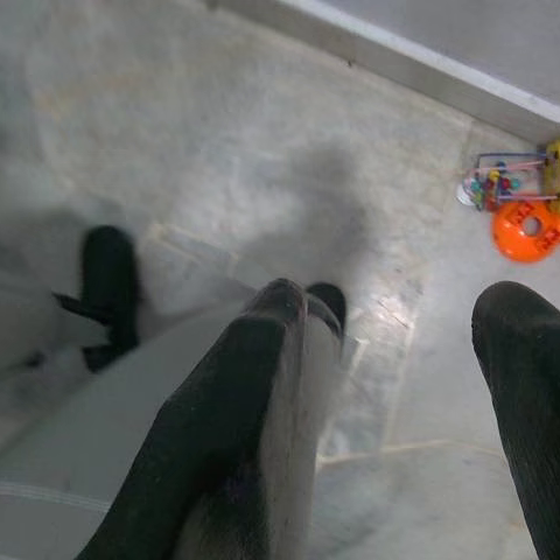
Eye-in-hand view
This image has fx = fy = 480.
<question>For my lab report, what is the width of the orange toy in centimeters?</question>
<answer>8</answer>
